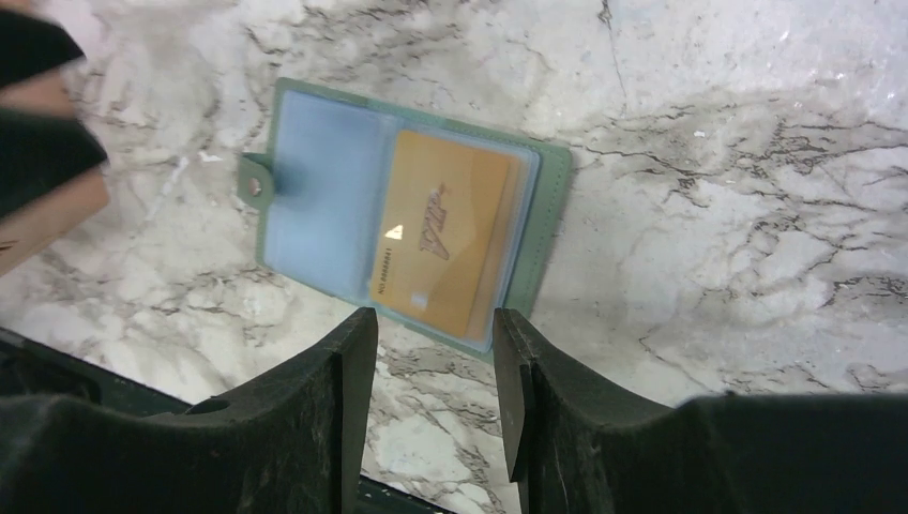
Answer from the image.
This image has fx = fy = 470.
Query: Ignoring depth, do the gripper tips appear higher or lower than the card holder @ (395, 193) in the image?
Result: lower
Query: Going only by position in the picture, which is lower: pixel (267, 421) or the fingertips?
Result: pixel (267, 421)
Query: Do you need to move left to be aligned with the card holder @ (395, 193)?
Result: yes
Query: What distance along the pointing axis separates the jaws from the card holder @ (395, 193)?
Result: 3.2 in
